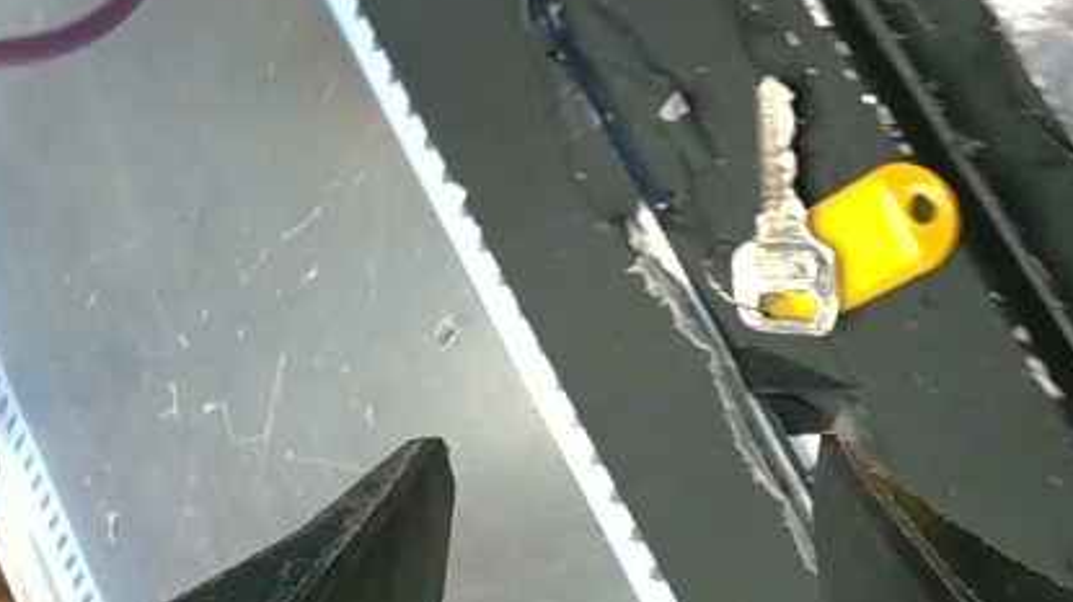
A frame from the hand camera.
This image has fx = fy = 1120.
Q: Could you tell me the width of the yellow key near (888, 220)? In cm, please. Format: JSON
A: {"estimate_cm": 2.6}
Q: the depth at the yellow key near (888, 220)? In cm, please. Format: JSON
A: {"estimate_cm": 21.9}
